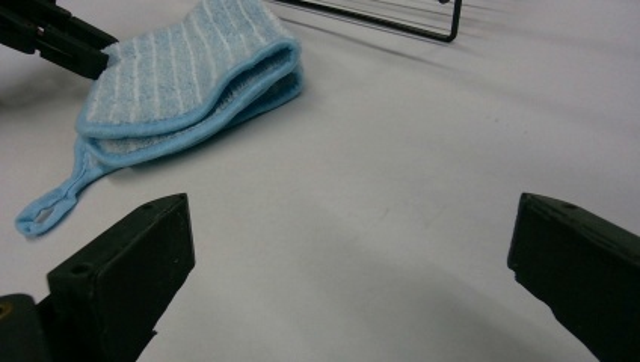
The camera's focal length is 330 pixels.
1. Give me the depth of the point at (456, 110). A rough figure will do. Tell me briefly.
Its depth is about 7 in.
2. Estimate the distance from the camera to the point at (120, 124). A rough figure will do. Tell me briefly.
About 8 in.
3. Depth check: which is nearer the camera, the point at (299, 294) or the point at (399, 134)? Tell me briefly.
The closer one is the point at (299, 294).
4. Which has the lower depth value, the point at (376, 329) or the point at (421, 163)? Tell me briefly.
The point at (376, 329), by the look of it.
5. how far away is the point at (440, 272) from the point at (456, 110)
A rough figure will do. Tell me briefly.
The distance is about 4 in.
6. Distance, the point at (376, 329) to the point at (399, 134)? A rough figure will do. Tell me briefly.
Best guess: 4 in.
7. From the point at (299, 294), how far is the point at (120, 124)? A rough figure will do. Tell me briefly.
Just about 6 in.
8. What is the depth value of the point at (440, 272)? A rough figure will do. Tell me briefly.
Looks like 5 in.
